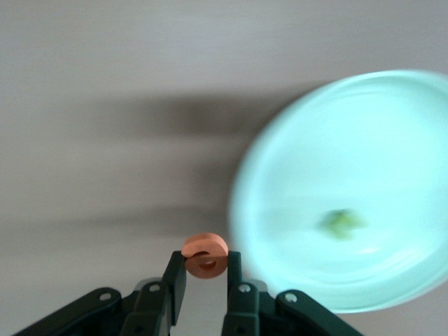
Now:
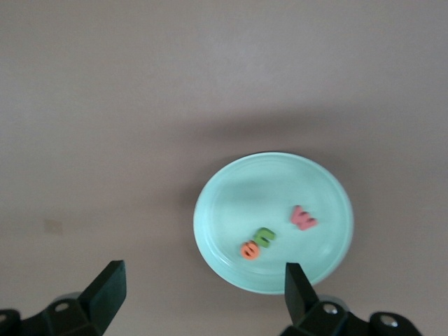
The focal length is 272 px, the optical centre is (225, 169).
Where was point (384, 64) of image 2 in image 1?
out of view
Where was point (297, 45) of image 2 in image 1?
out of view
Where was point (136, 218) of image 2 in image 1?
[122, 189]
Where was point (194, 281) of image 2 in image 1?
[216, 294]
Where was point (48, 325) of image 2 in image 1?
on the gripper
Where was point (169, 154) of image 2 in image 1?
[199, 70]
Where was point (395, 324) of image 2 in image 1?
on the gripper
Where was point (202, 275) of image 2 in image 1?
hidden
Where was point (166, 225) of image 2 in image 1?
[178, 203]
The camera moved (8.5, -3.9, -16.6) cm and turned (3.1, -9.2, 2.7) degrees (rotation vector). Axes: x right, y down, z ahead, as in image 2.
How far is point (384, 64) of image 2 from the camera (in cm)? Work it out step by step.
Match in image 1: out of view, so can't triangulate
Depth ≈ 30.6 cm
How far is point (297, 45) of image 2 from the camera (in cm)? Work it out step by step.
Match in image 1: out of view, so can't triangulate
Depth ≈ 31.0 cm
